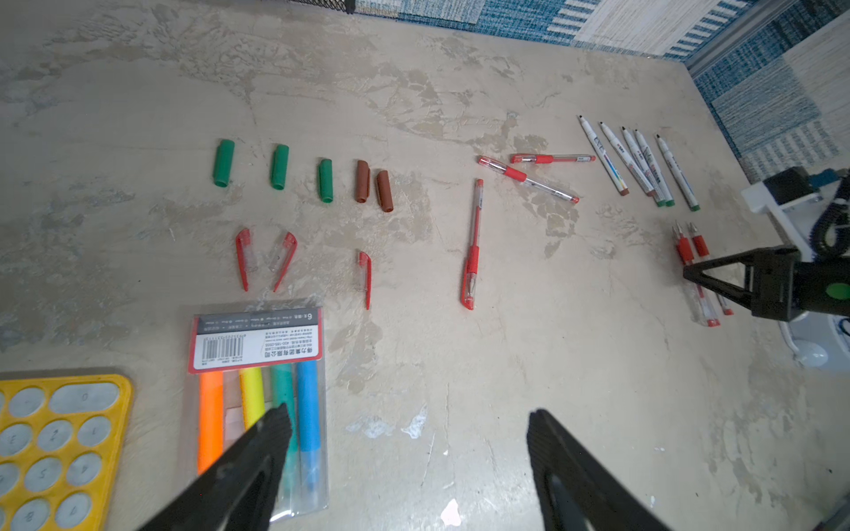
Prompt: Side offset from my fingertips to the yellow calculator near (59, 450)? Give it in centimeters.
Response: 21.5 cm left.

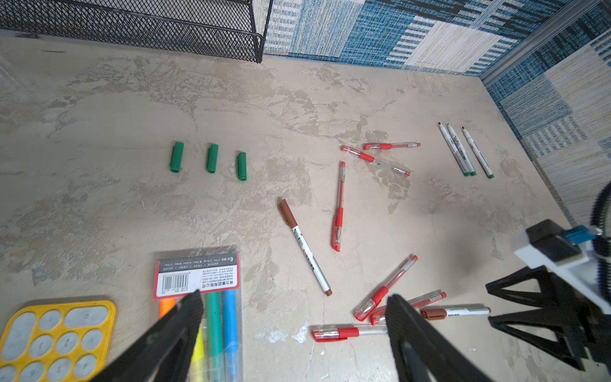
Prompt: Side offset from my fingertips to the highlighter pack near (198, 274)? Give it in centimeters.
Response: 11.2 cm left.

